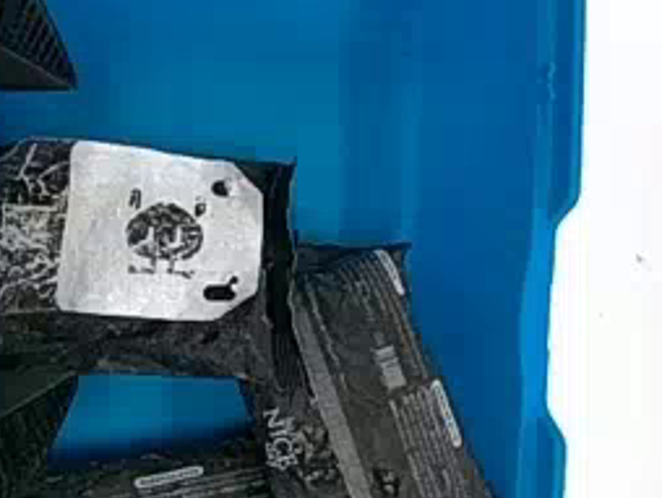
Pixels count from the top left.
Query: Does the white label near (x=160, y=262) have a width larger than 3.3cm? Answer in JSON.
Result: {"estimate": true}
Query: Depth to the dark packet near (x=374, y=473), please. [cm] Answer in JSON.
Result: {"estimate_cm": 19.4}
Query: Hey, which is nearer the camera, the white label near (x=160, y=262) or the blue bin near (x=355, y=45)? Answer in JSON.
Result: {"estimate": "white label"}
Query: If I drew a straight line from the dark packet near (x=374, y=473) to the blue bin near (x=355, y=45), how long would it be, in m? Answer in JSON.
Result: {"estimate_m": 0.180}
